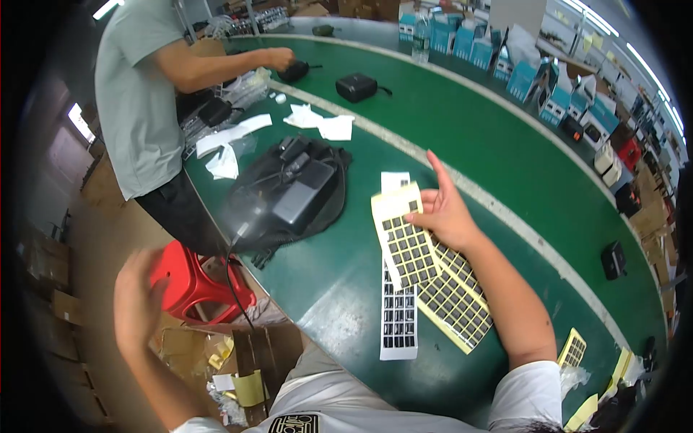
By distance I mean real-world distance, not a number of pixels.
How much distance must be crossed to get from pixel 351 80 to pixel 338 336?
61.2 centimetres

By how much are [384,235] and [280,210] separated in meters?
0.179

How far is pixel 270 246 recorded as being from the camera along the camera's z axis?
379mm

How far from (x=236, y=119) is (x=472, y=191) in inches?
26.67

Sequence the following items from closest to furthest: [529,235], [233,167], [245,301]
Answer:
[529,235], [233,167], [245,301]

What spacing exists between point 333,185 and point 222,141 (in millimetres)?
384

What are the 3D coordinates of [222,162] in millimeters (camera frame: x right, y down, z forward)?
(-347, -141, 496)

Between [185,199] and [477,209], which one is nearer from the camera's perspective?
[477,209]

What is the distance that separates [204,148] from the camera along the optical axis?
0.521m

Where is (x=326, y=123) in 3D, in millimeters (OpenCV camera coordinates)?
(-71, -231, 518)

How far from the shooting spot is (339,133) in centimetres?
50.2

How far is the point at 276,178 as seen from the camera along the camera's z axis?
424 mm

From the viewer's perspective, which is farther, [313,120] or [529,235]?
[313,120]

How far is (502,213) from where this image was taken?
15.23 inches

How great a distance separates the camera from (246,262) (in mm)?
374

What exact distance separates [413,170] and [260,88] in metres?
0.594

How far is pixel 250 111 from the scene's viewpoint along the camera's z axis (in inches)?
23.24

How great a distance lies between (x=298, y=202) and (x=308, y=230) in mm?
58

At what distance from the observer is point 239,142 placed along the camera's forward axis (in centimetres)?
52.5

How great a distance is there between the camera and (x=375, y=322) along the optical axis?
1.060 feet

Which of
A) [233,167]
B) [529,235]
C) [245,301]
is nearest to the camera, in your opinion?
[529,235]

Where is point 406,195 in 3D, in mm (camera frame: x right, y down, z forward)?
(95, -38, 403)
